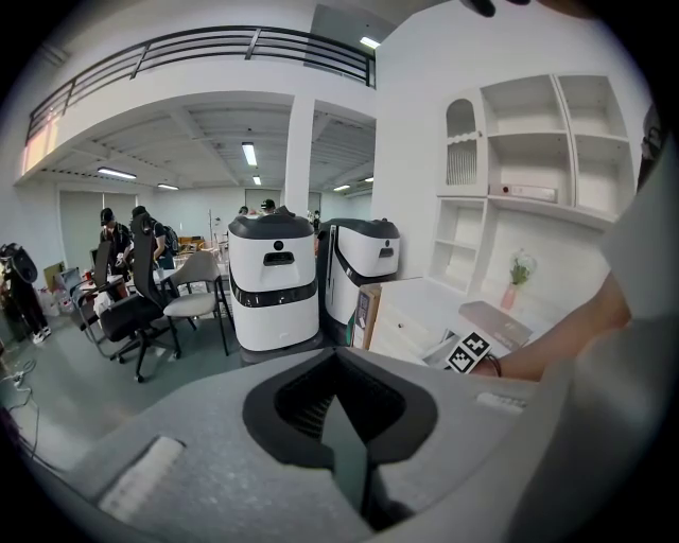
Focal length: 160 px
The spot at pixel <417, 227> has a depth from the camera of 4.2 ft.
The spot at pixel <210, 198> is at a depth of 13.7 ft.
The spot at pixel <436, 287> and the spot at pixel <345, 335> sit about 2.7 ft from each other.
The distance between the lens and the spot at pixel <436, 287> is 2.7 ft.
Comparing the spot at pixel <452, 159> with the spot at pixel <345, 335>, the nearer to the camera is the spot at pixel <452, 159>.
